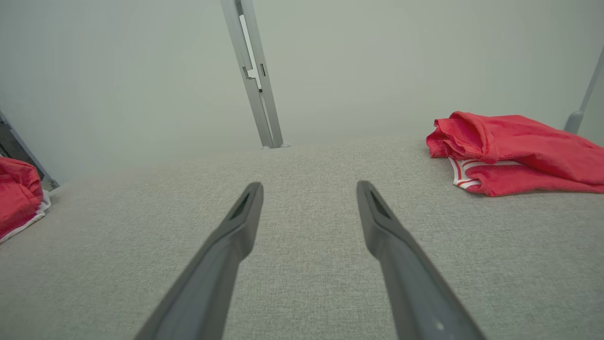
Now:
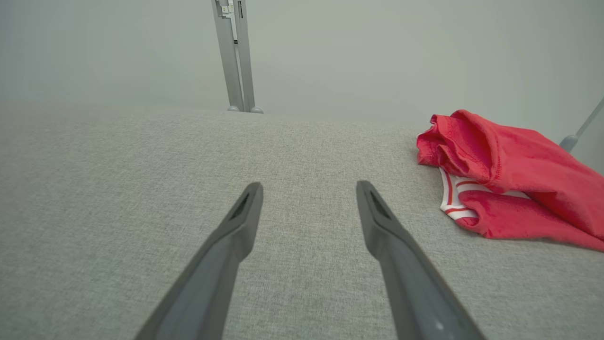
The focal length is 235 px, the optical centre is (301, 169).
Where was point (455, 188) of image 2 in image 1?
[462, 167]
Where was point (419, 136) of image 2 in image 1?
[428, 137]
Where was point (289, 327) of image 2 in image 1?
[365, 265]
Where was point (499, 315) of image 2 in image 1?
[507, 240]
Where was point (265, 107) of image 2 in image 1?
[294, 142]
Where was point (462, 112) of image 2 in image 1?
[457, 113]
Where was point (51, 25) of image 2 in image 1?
[112, 108]
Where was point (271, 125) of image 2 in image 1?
[310, 152]
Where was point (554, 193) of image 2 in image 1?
[533, 155]
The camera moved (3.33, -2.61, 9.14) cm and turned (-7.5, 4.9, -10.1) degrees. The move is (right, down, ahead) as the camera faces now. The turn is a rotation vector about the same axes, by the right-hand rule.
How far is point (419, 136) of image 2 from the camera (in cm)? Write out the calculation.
Same point in image 1: (428, 137)
Lens distortion: small
Without the rotation = (428, 137) rotated by (7.5, -4.9, 10.1) degrees = (412, 128)
Disparity in y = 128 - 136 = -8 px, too small to triangulate
Depth ≈ 28.1 cm
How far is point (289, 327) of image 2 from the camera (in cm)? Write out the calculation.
Same point in image 1: (365, 265)
Lens distortion: small
Without the rotation = (365, 265) rotated by (7.5, -4.9, 10.1) degrees = (328, 237)
Disparity in y = 237 - 327 = -90 px
Pixels from centre = 237 - 169 = 68 px
Depth = (focal length * move down - pixels from centre * move ahead) / disparity = (235 * (-2.61) - 68 * 9.14) / (-90) = (-613.35 - 621.52) / (-90) = -1234.87 / (-90) = 13.7 cm
